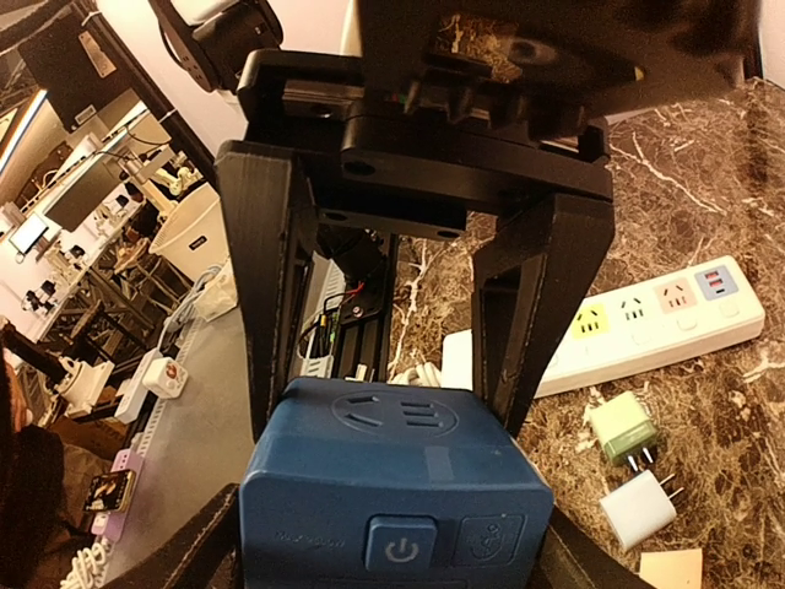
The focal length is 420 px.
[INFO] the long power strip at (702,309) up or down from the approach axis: Down.
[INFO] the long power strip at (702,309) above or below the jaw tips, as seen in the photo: Above.
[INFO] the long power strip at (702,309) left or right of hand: Right.
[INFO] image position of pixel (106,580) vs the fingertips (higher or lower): Lower.
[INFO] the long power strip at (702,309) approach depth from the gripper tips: 18.7 centimeters.
